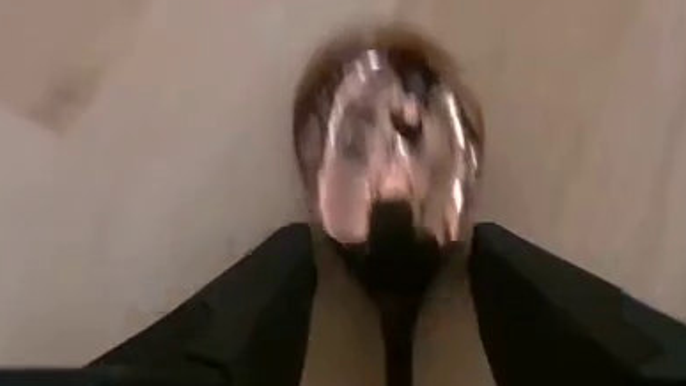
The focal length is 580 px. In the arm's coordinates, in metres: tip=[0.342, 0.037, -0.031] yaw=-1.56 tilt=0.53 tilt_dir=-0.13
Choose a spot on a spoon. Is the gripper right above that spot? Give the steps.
Spoon: pixel (385, 138)
Where the gripper would land: (394, 254)
Error right in the image ≈ -0.005 m
Error up in the image ≈ 0.018 m
Image right, in the arm's axes = (cos(yaw), sin(yaw)) = (cos(-1.56), sin(-1.56)) = (0.011, -1.000)
Image up, in the arm's axes = (-sin(yaw), cos(yaw)) = (1.000, 0.011)
Move = error right × image right + error up × image up = -0.005 × (0.011, -1.000) + 0.018 × (1.000, 0.011) = (0.018, 0.005) m
New position = tip + move = (0.342, 0.037) + (0.018, 0.005) = (0.360, 0.042) m
Length of the move = √(0.018² + 0.005²) = 0.019 m
Lined up (within 0.02 m)? 0.019 < 0.02, so yes
